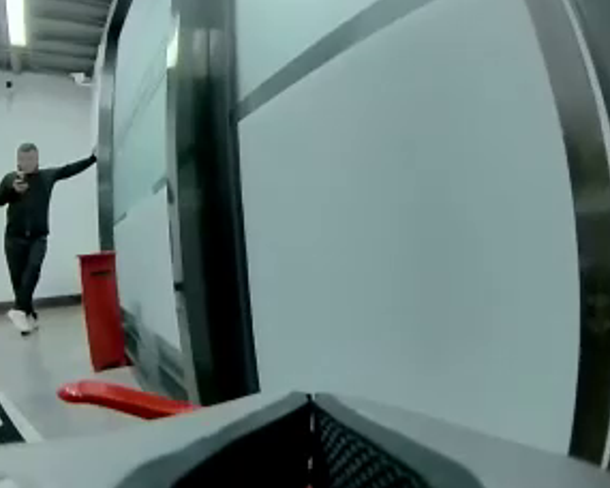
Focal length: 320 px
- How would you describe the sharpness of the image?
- Soft and somewhat blurry.
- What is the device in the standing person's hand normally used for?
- It appears to be a phone, which is normally used for communicating and viewing information.
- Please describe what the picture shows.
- The picture shows an indoor space with large pale panels in dark frames, a red bin-like container, a red curved object, and a person in dark clothing leaning with one arm against a panel frame.
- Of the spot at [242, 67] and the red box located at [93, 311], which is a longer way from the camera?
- The red box located at [93, 311]
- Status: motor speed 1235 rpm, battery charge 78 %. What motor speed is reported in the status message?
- 1235 rpm
